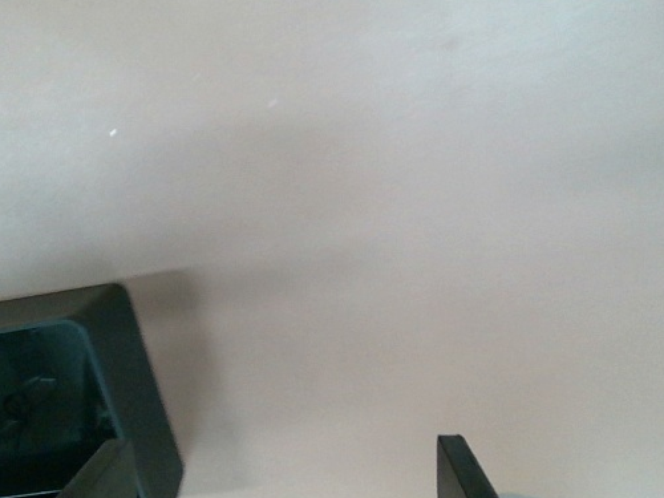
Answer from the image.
How far does the box lie from the point of view of this shot? (in centimeters)
Answer:
44.2 centimeters.
Work out how far point column 461, row 490 is from point column 306, row 493. (in centimeters)
Answer:
47.0 centimeters.
